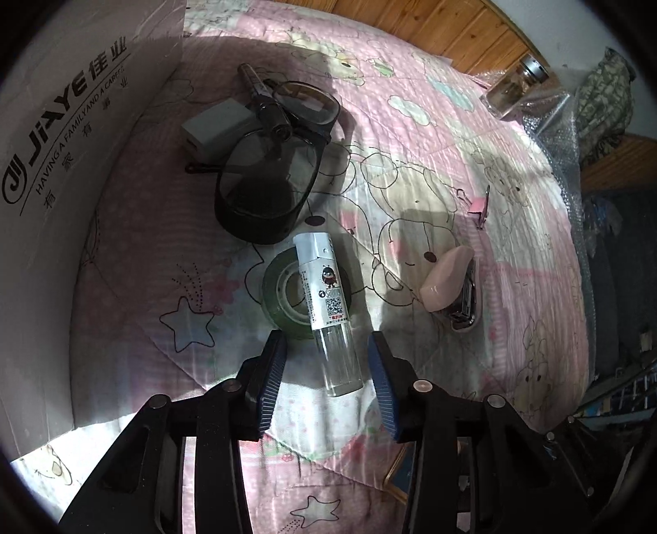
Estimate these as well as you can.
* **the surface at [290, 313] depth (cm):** 12.5
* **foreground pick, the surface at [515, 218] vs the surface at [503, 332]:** surface at [503, 332]
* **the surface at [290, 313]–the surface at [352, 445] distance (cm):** 8.3
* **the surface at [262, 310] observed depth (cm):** 12.3
